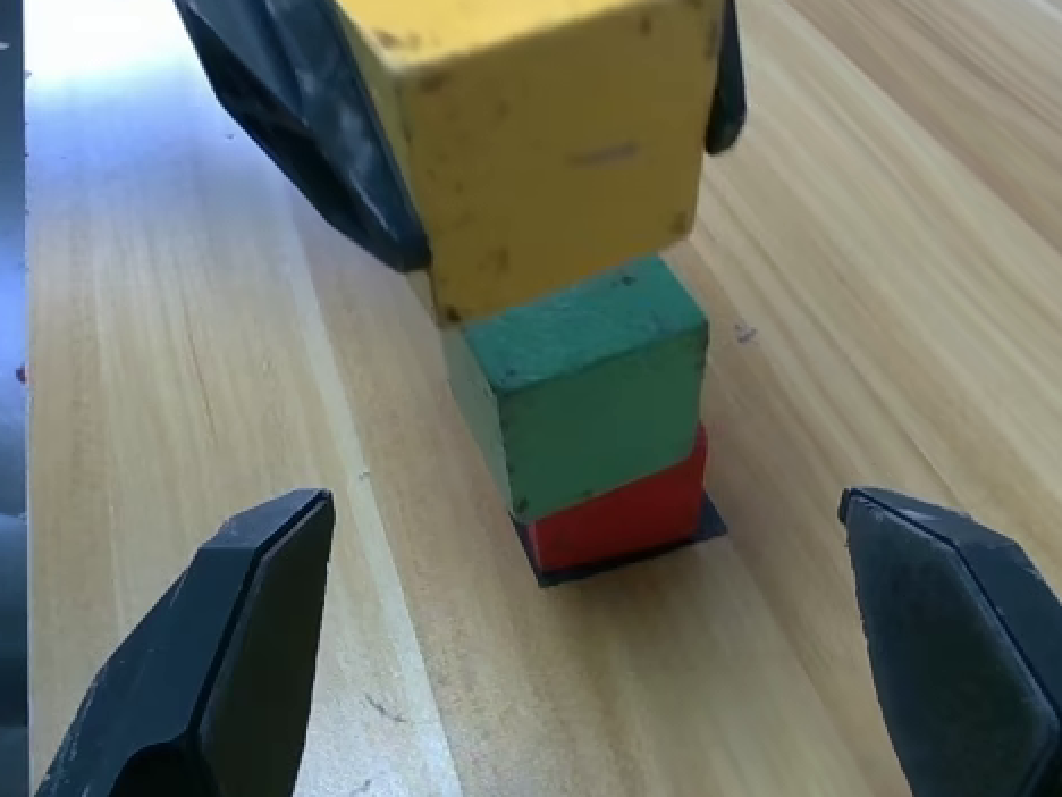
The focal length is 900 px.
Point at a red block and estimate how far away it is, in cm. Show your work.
Location: (650, 512)
Endpoints: (540, 571), (701, 478)
Size in pixels = sqrt((701 - 540)**2 + (571 - 478)**2) = 186 px
Physical size ~ 4.4 cm
Depth = focal length * physical size / size in pixels = 900 * 4.4 / 186 = 21.3 cm
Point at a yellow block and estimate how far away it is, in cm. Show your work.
Location: (538, 73)
Endpoints: (388, 133), (721, 25)
Size in pixels = sqrt((721 - 388)**2 + (133 - 25)**2) = 350 px
Physical size ~ 4.0 cm
Depth = focal length * physical size / size in pixels = 900 * 4.0 / 350 = 10.3 cm
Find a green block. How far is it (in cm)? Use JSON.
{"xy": [579, 384], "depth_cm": 15.8}
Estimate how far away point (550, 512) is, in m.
0.184
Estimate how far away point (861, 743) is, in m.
0.187
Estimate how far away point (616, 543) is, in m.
0.215
